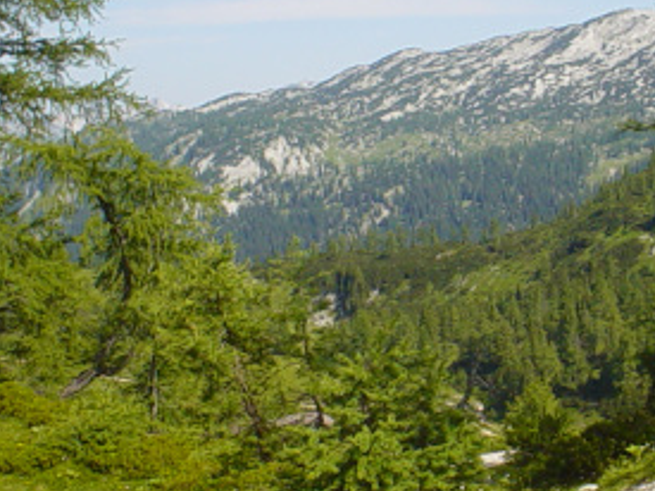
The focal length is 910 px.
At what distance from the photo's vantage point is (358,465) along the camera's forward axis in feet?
33.6

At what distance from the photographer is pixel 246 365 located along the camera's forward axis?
1550 centimetres

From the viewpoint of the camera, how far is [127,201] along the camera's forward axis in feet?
59.2

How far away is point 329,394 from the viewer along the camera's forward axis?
37.3 ft

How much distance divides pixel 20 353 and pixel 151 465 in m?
8.73

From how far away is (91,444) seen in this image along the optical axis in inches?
663

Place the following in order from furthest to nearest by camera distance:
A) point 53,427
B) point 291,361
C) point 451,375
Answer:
1. point 53,427
2. point 291,361
3. point 451,375

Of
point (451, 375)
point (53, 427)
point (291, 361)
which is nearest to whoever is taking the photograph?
point (451, 375)

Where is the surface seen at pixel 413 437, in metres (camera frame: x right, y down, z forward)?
(1.07, 2.28, 11.15)

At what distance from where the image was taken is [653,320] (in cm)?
3983

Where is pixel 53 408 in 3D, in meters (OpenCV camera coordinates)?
(-5.09, 3.05, 19.03)

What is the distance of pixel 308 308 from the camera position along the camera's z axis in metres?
14.8

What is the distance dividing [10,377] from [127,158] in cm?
570

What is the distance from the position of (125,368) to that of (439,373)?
35.7 ft

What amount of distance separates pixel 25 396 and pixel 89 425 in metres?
2.60

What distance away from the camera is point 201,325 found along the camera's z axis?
15.5 m

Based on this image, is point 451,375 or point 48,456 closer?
point 451,375

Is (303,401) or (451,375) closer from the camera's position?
(451,375)

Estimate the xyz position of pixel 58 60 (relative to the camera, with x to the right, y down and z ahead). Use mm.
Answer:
(-5181, -3690, 18814)

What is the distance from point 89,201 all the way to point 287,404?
588 centimetres

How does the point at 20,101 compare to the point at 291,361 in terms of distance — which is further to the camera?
the point at 20,101

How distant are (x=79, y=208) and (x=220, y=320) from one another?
14.0 ft

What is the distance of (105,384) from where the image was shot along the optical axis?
1982 centimetres
